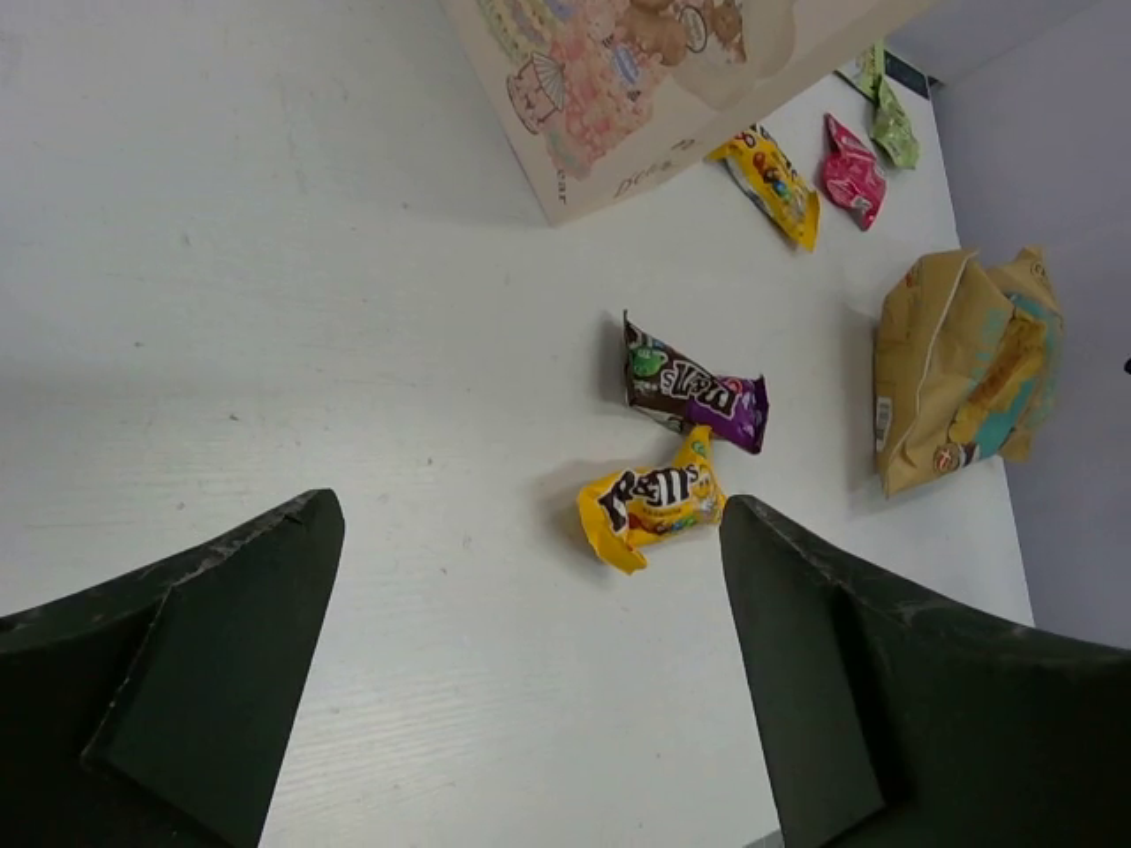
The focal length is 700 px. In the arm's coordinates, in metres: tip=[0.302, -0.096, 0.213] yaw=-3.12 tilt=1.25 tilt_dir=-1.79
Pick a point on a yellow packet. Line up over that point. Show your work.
Yellow packet: pixel (633, 507)
Where the gripper would land: (278, 570)
Gap right in the image ≈ 0.180 m
Gap up in the image ≈ 0.043 m
Image right, in the arm's axes = (cos(yaw), sin(yaw)) = (cos(-3.12), sin(-3.12)) = (-1.000, -0.022)
Image up, in the arm's axes = (-sin(yaw), cos(yaw)) = (0.022, -1.000)
Move = gap right × image right + gap up × image up = 0.180 × (-1.000, -0.022) + 0.043 × (0.022, -1.000) = (-0.179, -0.047) m
New position = tip + move = (0.302, -0.096) + (-0.179, -0.047) = (0.123, -0.143) m
Distance to move = √((-0.179)² + (-0.047)²) = 0.185 m
Already lined up (within 0.02 m)? 0.185 ≥ 0.02, so no
